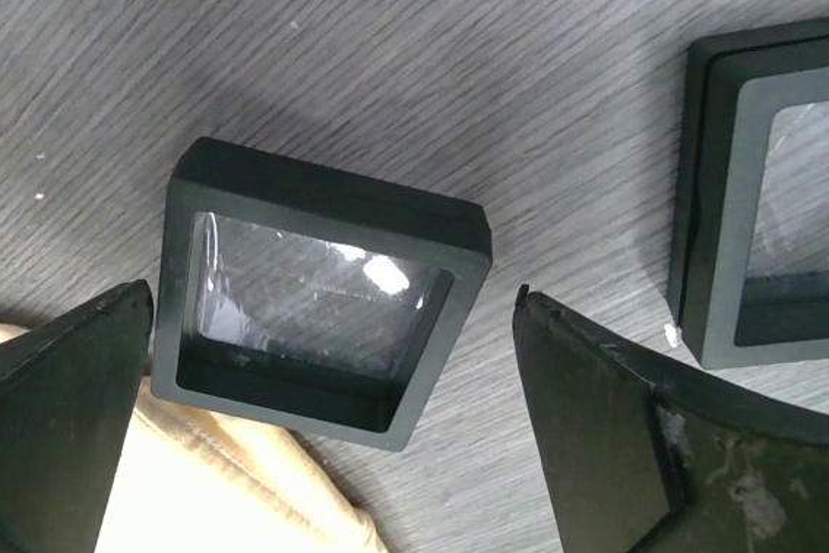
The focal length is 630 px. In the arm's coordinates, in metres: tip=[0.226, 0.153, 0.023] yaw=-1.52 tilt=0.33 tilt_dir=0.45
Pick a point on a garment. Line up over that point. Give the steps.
Garment: at (227, 509)
Where the gripper would land: (331, 291)
Offset right in the picture ≈ -0.031 m
Offset up in the picture ≈ -0.081 m
Picture right, in the arm's axes = (cos(yaw), sin(yaw)) = (cos(-1.52), sin(-1.52)) = (0.051, -0.999)
Picture up, in the arm's axes = (-sin(yaw), cos(yaw)) = (0.999, 0.051)
Move = offset right · picture right + offset up · picture up = -0.031 · (0.051, -0.999) + (-0.081) · (0.999, 0.051) = (-0.083, 0.027) m
New position = tip + move = (0.226, 0.153) + (-0.083, 0.027) = (0.143, 0.180) m
Distance to move = √((-0.083)² + 0.027²) = 0.087 m
Already lined up (within 0.02 m)? 0.087 ≥ 0.02, so no
